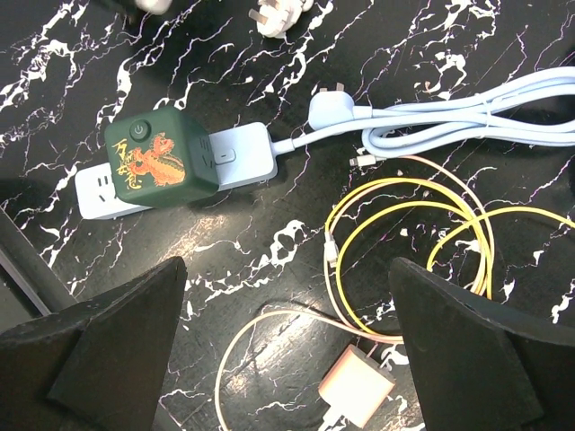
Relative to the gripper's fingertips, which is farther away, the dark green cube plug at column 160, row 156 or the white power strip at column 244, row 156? the white power strip
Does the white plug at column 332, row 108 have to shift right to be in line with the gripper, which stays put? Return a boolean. false
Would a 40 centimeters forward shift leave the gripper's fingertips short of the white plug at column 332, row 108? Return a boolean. false
